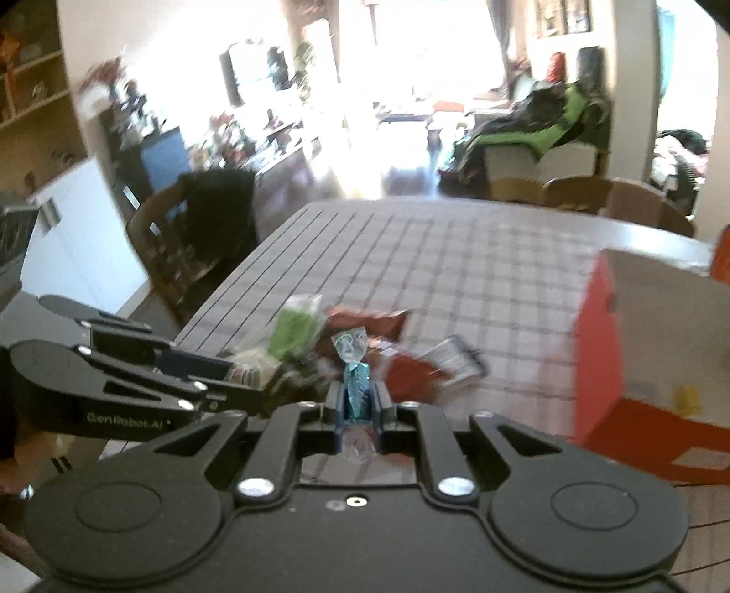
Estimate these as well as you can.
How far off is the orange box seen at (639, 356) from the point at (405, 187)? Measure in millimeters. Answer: 2668 mm
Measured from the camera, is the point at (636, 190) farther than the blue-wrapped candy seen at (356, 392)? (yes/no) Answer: yes
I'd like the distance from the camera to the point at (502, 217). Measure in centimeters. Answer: 58.6 cm
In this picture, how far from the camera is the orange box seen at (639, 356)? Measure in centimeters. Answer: 30.6 cm
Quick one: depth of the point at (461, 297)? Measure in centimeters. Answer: 43.8 cm
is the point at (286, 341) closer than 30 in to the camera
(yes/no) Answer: yes
